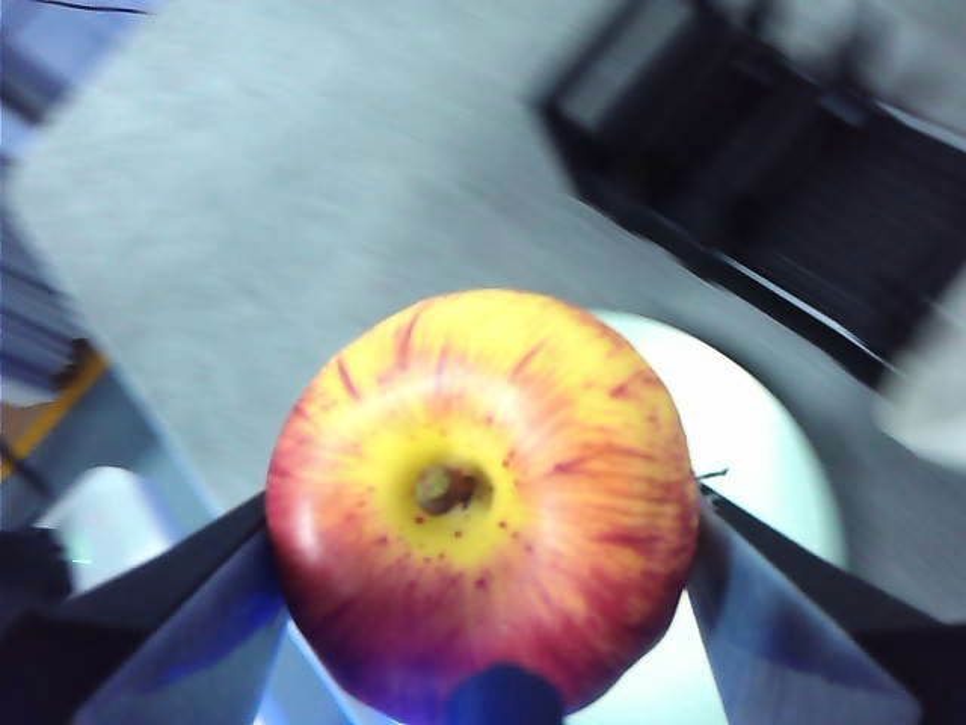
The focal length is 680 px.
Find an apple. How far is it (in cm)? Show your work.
Location: (480, 497)
Edge pixels: (267, 522), (694, 485)
Size in pixels = √((694 − 267)² + (522 − 485)²) = 429 px
True size ≈ 6.4 cm
Depth = focal length × true size ÷ size in pixels = 680 × 6.4 ÷ 429 = 10.1 cm
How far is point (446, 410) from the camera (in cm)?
9.5
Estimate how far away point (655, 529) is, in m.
0.091
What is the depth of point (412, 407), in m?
0.096
